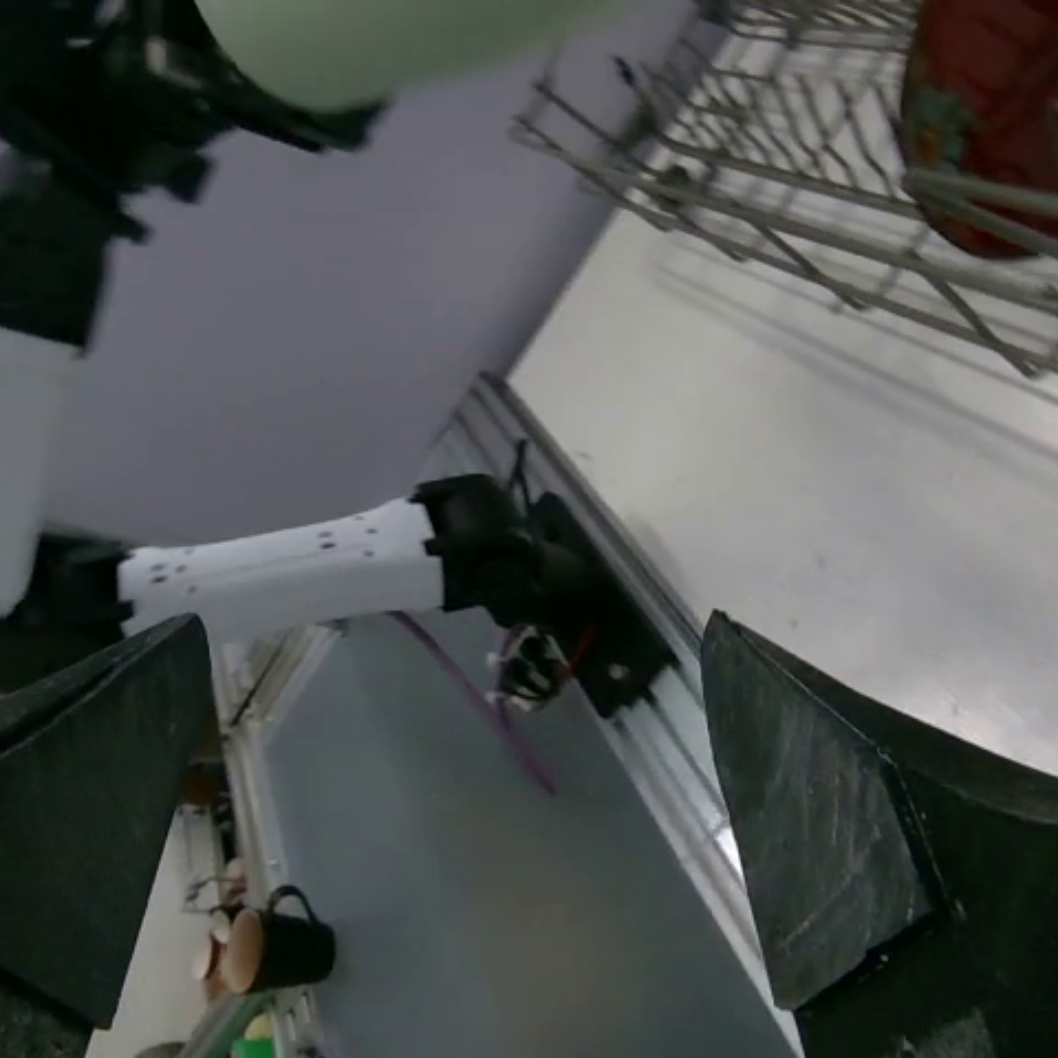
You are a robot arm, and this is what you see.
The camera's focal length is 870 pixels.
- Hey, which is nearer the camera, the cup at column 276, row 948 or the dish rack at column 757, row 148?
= dish rack
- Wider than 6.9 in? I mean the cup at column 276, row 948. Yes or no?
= no
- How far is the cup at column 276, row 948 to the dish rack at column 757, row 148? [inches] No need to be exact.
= 29
